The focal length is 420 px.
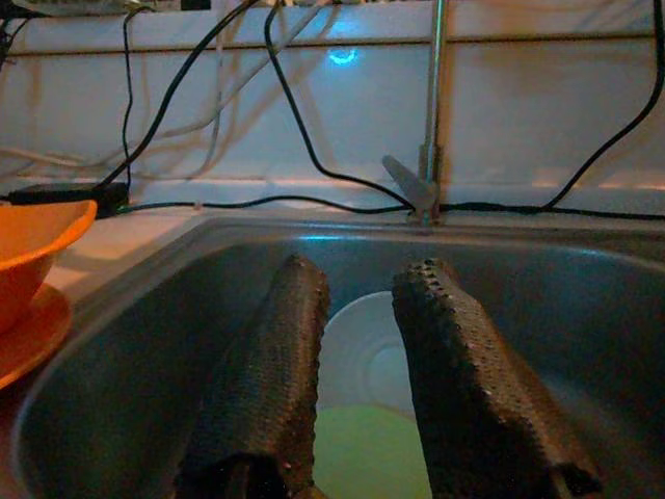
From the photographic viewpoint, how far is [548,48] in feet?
1.475

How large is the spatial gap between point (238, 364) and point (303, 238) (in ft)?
1.365

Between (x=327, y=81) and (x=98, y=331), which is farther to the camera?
(x=327, y=81)

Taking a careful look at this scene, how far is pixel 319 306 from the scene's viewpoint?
0.267 ft

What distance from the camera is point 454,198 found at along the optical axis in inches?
20.93

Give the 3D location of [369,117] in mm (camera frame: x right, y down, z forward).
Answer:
(46, -157, 509)

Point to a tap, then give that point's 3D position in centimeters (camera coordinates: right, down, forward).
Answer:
(431,156), at (11.1, -9.9, 46.0)

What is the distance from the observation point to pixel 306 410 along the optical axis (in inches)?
2.44

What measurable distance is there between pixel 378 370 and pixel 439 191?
0.708ft

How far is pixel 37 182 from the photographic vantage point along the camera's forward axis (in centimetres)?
59.8

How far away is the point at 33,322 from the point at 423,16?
455mm

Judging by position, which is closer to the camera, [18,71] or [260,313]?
[260,313]

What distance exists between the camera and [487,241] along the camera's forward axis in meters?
0.455

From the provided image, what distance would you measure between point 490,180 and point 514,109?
8.8 centimetres

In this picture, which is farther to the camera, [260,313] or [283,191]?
[283,191]

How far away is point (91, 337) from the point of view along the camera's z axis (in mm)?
272

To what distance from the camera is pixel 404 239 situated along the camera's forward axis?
47.0 centimetres

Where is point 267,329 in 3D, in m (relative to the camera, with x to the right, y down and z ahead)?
(-0.011, 0.014, 0.070)
